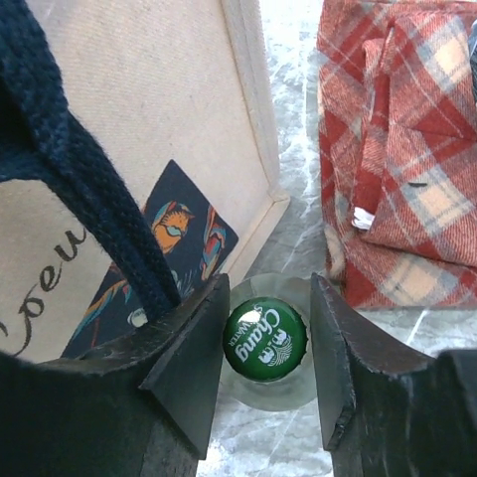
Measured from the gripper's fingertips, the farther of the beige canvas bag at pixel (167, 83) and the red plaid cloth at pixel (403, 49) is the red plaid cloth.
the depth move for the green-capped bottle to reach the red plaid cloth at pixel (403, 49), relative to the camera, is farther
The beige canvas bag at pixel (167, 83), as compared with the green-capped bottle, is found further to the left in the image.
